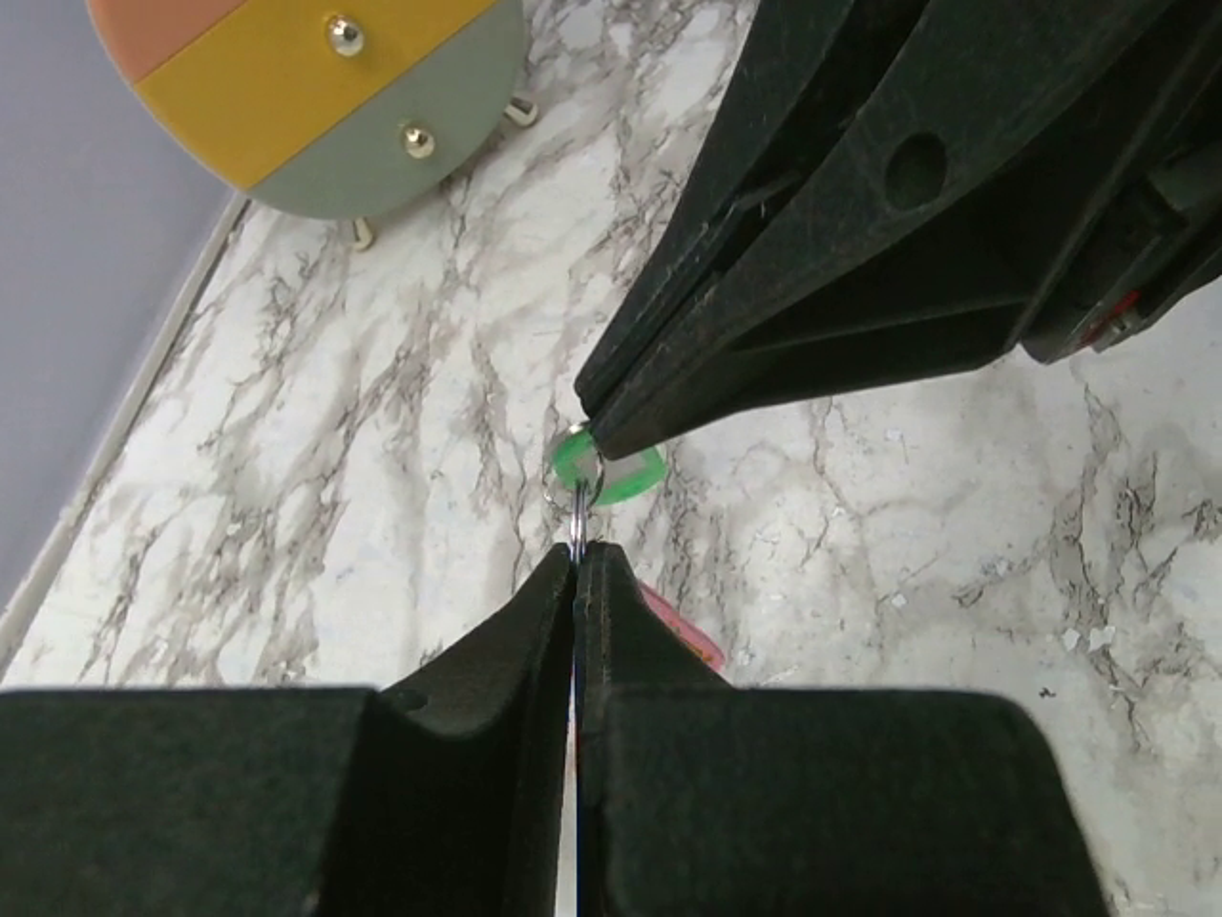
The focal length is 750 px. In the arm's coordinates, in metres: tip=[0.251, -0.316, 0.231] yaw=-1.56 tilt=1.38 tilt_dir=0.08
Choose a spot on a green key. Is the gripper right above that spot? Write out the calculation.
Green key: at (621, 465)
Where the gripper would land: (763, 728)
Error right in the picture ≈ 0.007 m (measured in the arm's xy plane; from this camera angle, the point appears left of the landing spot)
Error up in the picture ≈ 0.023 m
Picture right, in the arm's axes = (cos(yaw), sin(yaw)) = (cos(-1.56), sin(-1.56)) = (0.011, -1.000)
Picture up, in the arm's axes = (-sin(yaw), cos(yaw)) = (1.000, 0.011)
Move = error right × picture right + error up × picture up = 0.007 × (0.011, -1.000) + 0.023 × (1.000, 0.011) = (0.023, -0.007) m
New position = tip + move = (0.251, -0.316) + (0.023, -0.007) = (0.274, -0.323) m
Distance to move = √(0.023² + (-0.007)²) = 0.024 m
Lined up (within 0.02 m)? 0.024 ≥ 0.02, so no
